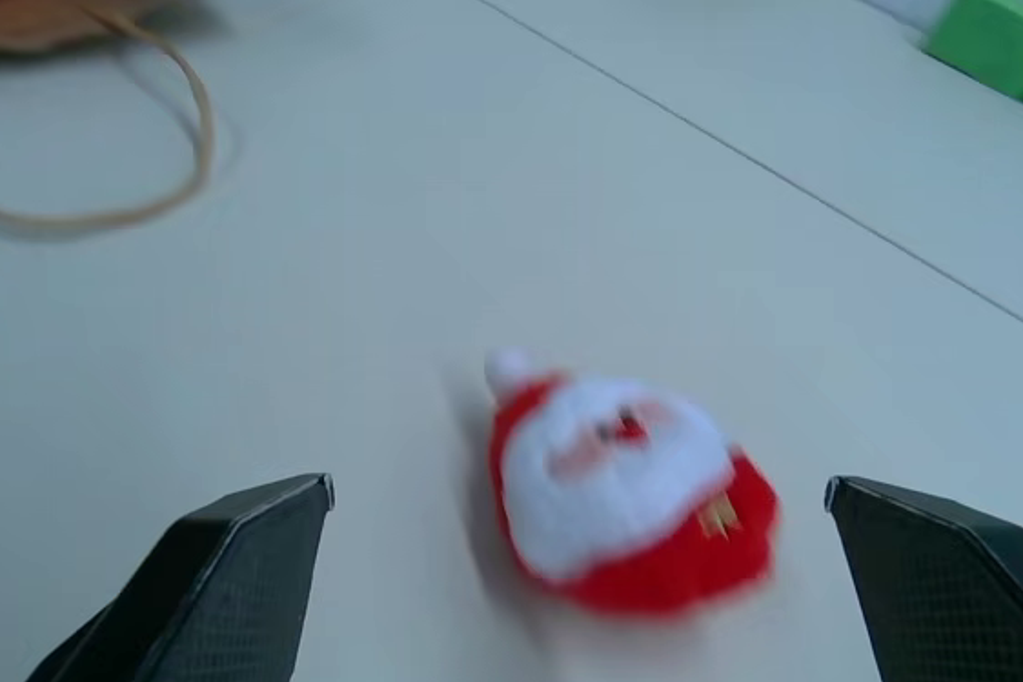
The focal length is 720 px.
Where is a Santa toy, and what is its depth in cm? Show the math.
Pixel: (634, 513)
Edges: (491, 464), (771, 535)
Apparent size = √((771 − 491)² + (535 − 464)²) = 289 px
Actual size ≈ 6.3 cm
Depth = focal length × actual size ÷ apparent size = 720 × 6.3 ÷ 289 = 15.7 cm
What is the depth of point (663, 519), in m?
0.150
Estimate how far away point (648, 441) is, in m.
0.159
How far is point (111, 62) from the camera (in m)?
0.263
